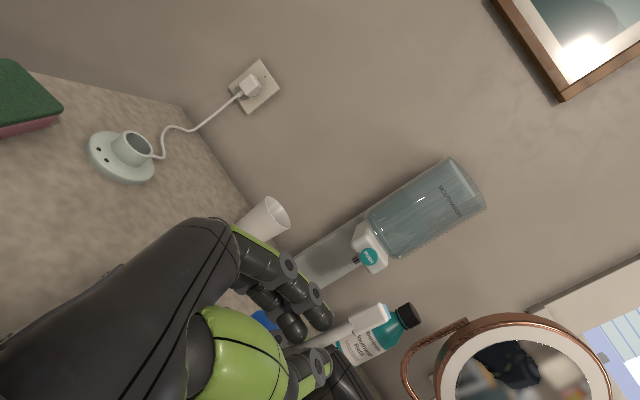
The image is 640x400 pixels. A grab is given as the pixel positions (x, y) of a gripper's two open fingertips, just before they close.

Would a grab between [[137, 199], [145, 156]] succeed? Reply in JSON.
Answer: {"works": false, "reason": "slips"}

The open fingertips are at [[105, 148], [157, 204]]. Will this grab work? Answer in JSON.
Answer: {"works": false, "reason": "finger_hits_object"}

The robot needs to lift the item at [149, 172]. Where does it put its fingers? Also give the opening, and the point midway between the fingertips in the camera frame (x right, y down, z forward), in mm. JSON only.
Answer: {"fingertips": [[95, 128], [145, 184]], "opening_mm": 90, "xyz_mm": [-255, -55, 406]}

